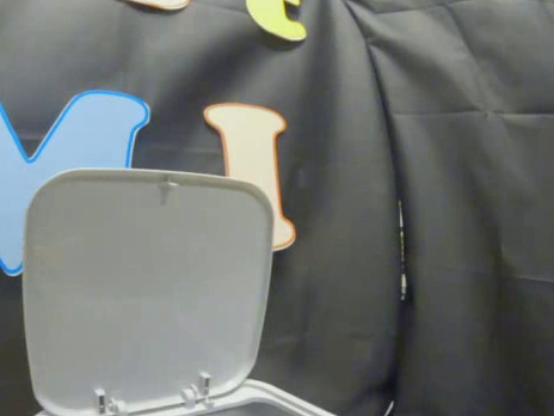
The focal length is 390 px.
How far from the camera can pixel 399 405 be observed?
0.85 m

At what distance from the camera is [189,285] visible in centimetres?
32.6

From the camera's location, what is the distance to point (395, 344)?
972mm

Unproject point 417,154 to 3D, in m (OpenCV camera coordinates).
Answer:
(0.378, -0.171, 0.968)

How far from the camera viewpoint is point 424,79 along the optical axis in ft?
3.15

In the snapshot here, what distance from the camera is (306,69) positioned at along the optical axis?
0.98m

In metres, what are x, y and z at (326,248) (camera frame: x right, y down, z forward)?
(0.114, 0.098, 0.864)

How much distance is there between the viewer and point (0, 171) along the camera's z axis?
1.509 feet

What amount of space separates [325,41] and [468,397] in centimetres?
110.4

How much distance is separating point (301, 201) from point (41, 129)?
55.0 centimetres

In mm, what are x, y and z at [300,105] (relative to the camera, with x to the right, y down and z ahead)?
(70, -286, 925)

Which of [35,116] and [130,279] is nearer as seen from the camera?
[130,279]

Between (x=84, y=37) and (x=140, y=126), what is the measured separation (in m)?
0.24

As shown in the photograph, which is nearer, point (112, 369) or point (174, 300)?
point (112, 369)

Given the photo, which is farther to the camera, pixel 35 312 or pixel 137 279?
pixel 137 279

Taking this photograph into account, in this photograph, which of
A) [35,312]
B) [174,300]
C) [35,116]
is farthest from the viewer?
[35,116]

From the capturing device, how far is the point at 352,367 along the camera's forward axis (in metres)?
0.87

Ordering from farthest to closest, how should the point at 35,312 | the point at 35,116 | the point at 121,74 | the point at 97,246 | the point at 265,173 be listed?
1. the point at 265,173
2. the point at 121,74
3. the point at 35,116
4. the point at 97,246
5. the point at 35,312

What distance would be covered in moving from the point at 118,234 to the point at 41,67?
478mm

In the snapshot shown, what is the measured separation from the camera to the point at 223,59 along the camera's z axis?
2.639 ft

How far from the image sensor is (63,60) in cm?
56.3

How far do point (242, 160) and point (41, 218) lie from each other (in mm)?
549

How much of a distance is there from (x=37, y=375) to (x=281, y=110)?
2.596 ft
